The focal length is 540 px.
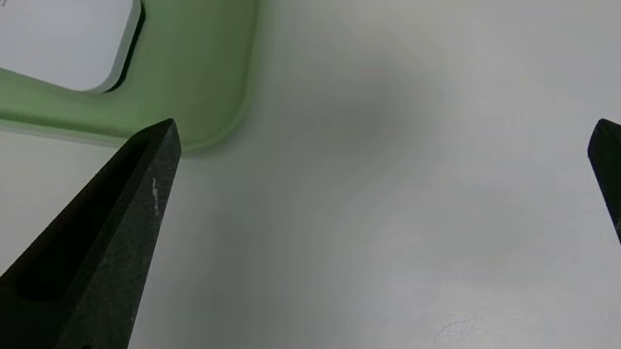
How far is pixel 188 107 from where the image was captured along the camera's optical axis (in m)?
0.282

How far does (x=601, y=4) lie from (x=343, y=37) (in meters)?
0.133

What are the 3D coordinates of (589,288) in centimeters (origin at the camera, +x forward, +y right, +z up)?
(26.2, 13.9, -5.7)

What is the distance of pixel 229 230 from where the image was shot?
0.280 metres

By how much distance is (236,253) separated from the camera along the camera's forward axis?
280 millimetres

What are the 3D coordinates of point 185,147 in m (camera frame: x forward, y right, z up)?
(0.280, -0.064, 0.014)

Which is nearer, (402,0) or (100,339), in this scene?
(100,339)

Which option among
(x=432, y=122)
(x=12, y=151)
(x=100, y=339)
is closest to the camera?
(x=100, y=339)

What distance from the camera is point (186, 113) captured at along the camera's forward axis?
28.2cm

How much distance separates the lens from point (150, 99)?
0.284 m

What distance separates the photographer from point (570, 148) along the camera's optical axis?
26.5 cm

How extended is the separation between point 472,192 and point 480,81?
0.057 meters

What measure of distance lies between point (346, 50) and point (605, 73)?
0.133m

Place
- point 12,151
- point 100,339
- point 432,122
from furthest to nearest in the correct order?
point 12,151 > point 432,122 > point 100,339

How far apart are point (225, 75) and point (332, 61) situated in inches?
2.18

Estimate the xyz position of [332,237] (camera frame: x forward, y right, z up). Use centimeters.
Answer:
(27.5, 1.2, -3.2)

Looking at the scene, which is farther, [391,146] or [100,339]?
[391,146]

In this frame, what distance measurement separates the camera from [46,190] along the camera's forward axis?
0.952 feet

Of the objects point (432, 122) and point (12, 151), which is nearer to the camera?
point (432, 122)

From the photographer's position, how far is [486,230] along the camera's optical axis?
26.8 cm

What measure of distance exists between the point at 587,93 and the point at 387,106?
0.102 meters

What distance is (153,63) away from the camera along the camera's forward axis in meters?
0.284

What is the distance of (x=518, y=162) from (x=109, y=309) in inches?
9.03
